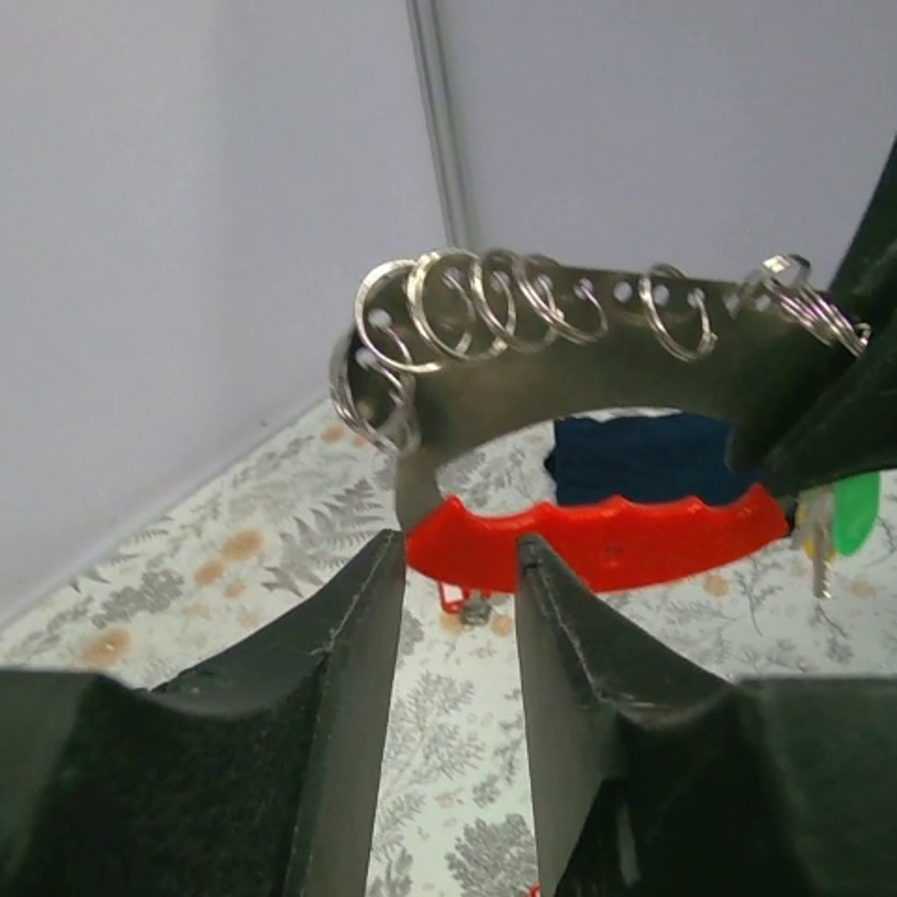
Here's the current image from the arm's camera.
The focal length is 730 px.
(1) Do the jaws appear to the left of the red curved plastic grip at [619, 542]? (Y/N)
Solution: Y
(2) In which horizontal direction in the image must the green tag at [856, 496] be moved to line up with the gripper?
Solution: Left
